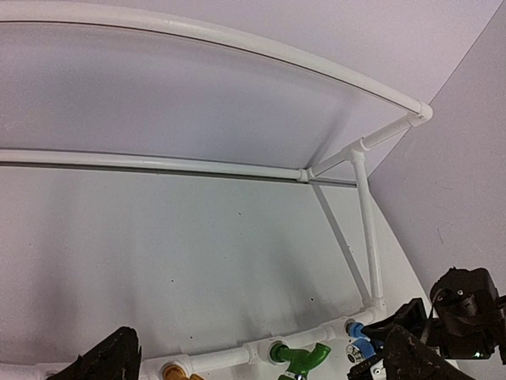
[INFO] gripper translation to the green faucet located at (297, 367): Right: 3.9cm, then down: 23.0cm, then forward: 12.7cm
